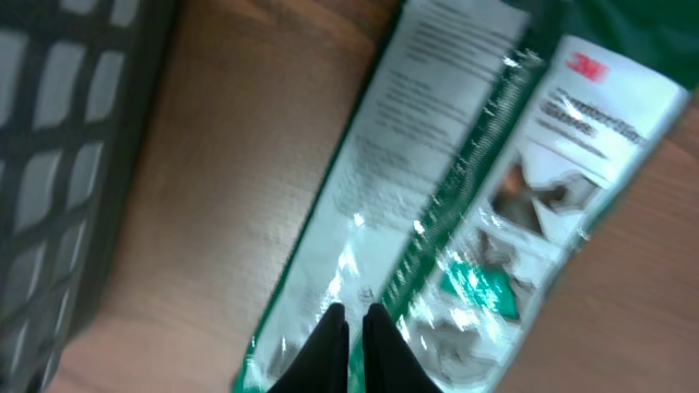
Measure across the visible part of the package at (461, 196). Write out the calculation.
Actual size: about 13.5 cm
Opposite edges: (341, 142), (576, 248)
Size in pixels = sqrt((576 - 341)^2 + (248 - 142)^2) = 258 px
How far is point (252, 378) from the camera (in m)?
0.209
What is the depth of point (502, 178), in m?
0.168
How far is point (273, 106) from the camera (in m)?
0.182
